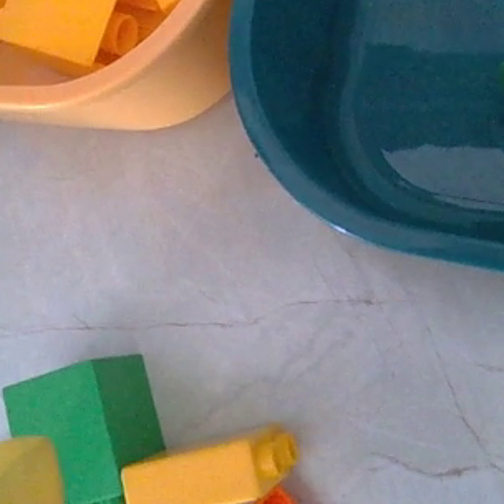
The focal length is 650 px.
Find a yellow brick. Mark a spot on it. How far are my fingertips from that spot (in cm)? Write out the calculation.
Where the fingertips would meet: at (286, 470), depth ≈ 9.3 cm
Yellow brick: at (229, 471), depth ≈ 17.0 cm
Ahead = object depth - fingertip depth = 17.0 - 9.3 = 7.7 cm
Right of the fingertips ≈ -1.4 cm
Down from the fingertips ≈ 3.0 cm
Distance = sqrt(ahead^2 + right^2 + down^2) = sqrt(7.7^2 + (-1.4)^2 + 3.0^2) = 8.4 cm
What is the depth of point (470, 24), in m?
0.198
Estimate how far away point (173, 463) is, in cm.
17.4
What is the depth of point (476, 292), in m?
0.189
